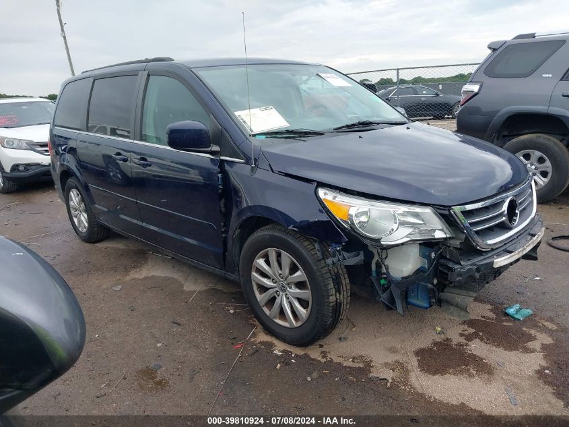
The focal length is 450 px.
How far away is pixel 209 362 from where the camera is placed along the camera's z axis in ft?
9.41

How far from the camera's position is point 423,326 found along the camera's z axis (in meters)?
3.12

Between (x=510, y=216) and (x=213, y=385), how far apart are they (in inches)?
81.2

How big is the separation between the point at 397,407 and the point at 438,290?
66 cm

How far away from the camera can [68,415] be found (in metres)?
2.49

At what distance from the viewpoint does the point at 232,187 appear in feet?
9.77

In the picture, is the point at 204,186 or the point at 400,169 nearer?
the point at 400,169

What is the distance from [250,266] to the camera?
2.99 metres

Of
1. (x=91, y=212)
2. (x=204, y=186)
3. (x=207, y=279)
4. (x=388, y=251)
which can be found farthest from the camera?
(x=91, y=212)

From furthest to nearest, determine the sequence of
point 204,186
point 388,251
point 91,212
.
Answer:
point 91,212 → point 204,186 → point 388,251

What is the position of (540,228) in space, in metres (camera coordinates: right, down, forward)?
(1.71, 0.10, 3.00)

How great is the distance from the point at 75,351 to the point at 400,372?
6.17 ft

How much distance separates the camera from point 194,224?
11.0ft

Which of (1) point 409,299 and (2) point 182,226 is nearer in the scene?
(1) point 409,299

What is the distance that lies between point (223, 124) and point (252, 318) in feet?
4.68

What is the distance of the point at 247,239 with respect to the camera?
9.91ft

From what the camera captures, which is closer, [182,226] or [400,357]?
[400,357]

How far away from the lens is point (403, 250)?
2449mm

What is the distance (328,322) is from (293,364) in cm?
38

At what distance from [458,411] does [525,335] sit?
94cm

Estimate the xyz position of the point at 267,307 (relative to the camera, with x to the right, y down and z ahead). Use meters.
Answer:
(-0.11, 0.64, 3.05)

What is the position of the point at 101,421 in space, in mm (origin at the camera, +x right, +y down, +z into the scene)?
(-985, 1119, 2420)

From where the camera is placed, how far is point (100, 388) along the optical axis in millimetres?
2691
